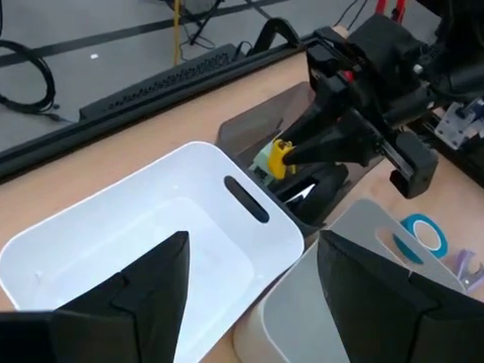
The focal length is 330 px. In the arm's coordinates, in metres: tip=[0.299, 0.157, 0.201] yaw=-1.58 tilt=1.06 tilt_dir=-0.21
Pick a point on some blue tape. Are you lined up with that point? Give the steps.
Blue tape: pixel (416, 218)
Going straight down, the gripper lands at: (148, 359)
Gap right in the picture ≈ 0.321 m
Gap up in the picture ≈ 0.181 m
Picture right, in the arm's axes = (cos(yaw), sin(yaw)) = (cos(-1.58), sin(-1.58)) = (-0.009, -1.000)
Picture up, in the arm's axes = (-sin(yaw), cos(yaw)) = (1.000, -0.009)
Move = gap right × picture right + gap up × picture up = 0.321 × (-0.009, -1.000) + 0.181 × (1.000, -0.009) = (0.178, -0.323) m
Target = tip + move = (0.299, 0.157) + (0.178, -0.323) = (0.477, -0.166) m
Distance to move = √(0.178² + (-0.323)²) = 0.369 m
Lined up (within 0.02 m)? 0.369 ≥ 0.02, so no
